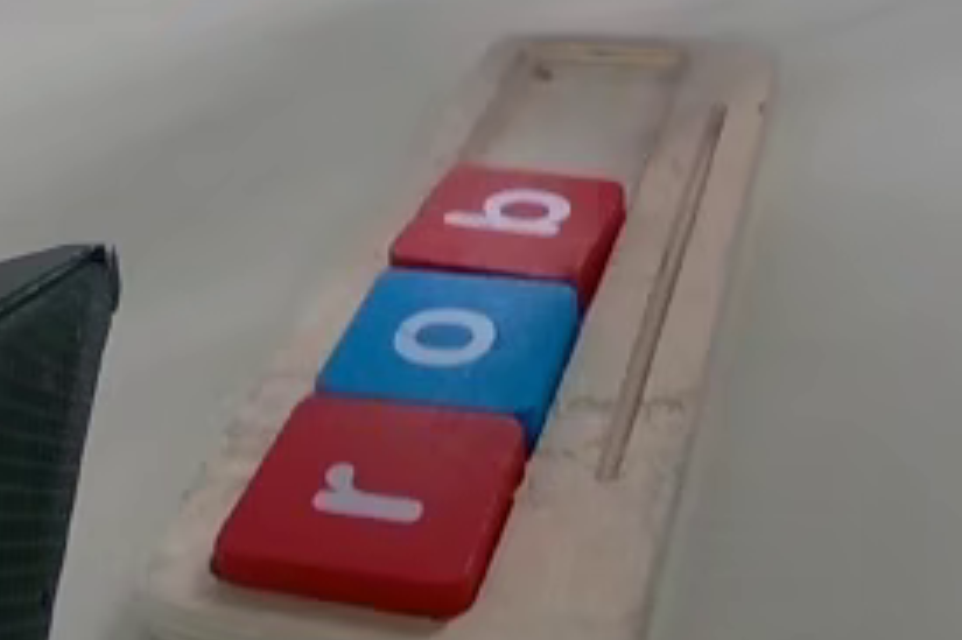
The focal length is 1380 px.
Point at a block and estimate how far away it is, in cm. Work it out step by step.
Position in the image: (372, 505)
Edges: (254, 480), (502, 523)
Apparent size = √((502 - 254)² + (523 - 480)²) = 252 px
Actual size ≈ 3.1 cm
Depth = focal length · actual size / apparent size = 1380 · 3.1 / 252 = 17.0 cm
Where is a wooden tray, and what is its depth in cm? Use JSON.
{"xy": [662, 120], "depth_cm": 26.2}
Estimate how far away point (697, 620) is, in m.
0.16
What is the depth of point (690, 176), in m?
0.24
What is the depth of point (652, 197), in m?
0.23
